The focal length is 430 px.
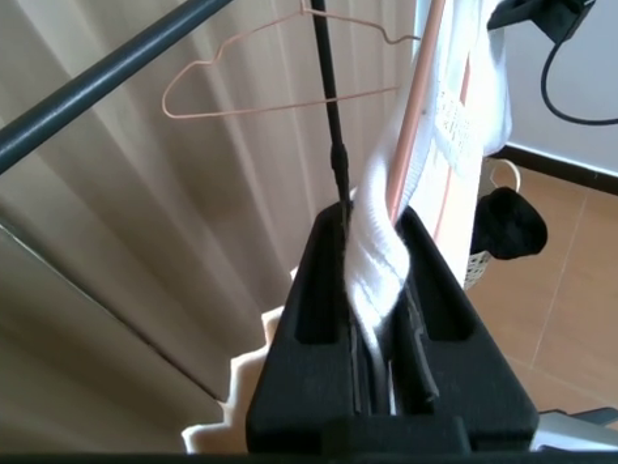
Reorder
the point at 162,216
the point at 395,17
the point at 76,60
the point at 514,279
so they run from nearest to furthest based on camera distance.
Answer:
the point at 76,60 < the point at 162,216 < the point at 395,17 < the point at 514,279

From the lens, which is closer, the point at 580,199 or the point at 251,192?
the point at 251,192

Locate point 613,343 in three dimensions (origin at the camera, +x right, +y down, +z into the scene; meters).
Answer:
(0.960, 0.350, 1.273)

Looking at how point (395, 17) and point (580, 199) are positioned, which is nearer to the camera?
point (395, 17)

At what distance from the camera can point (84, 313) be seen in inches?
30.45

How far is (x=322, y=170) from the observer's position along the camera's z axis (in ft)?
3.98

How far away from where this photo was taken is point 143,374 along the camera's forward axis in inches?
38.16

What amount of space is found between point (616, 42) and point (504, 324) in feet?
3.17

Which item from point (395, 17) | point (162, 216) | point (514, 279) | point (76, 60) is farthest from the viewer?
point (514, 279)

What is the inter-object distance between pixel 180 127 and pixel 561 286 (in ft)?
4.36

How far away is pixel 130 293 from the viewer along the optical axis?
843 mm

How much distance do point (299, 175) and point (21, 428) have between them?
2.574ft

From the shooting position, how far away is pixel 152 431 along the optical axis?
43.60 inches

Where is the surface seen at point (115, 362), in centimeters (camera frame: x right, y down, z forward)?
(-39.3, 26.7, 88.7)

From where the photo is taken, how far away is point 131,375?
3.085 feet

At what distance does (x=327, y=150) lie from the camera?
1192 millimetres

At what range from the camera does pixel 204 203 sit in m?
0.91

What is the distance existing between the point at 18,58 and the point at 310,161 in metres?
0.71

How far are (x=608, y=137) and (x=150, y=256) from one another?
5.256 ft

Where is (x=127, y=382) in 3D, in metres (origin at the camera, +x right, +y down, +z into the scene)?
(-0.394, 0.327, 0.944)

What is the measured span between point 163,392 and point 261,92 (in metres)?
0.76

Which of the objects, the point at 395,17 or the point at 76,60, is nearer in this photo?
the point at 76,60

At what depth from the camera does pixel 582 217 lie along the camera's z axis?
156.5 centimetres
